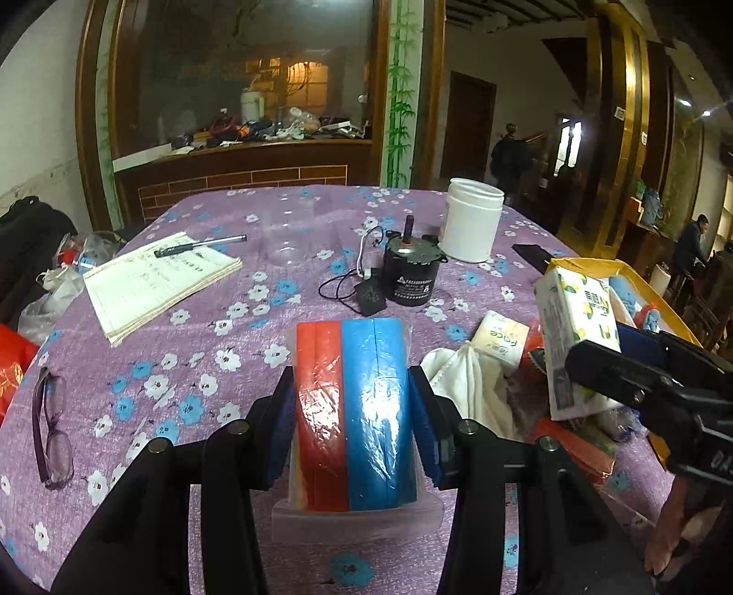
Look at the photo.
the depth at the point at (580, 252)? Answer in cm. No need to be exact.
~162 centimeters
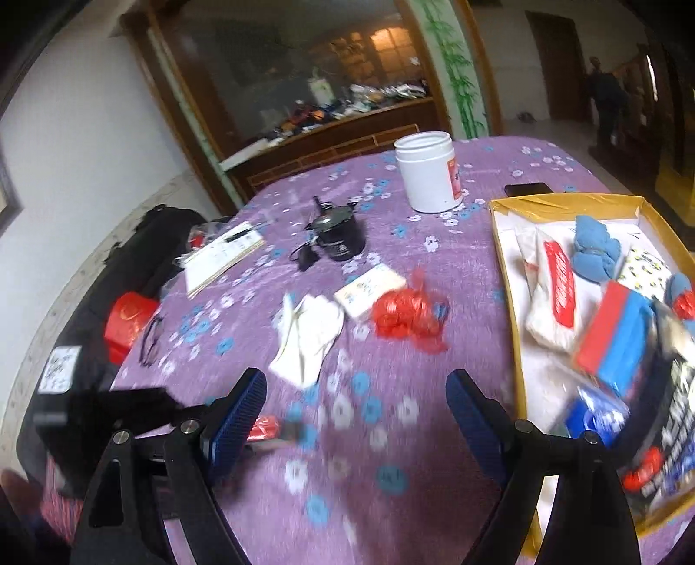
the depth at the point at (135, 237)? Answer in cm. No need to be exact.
~108 centimeters
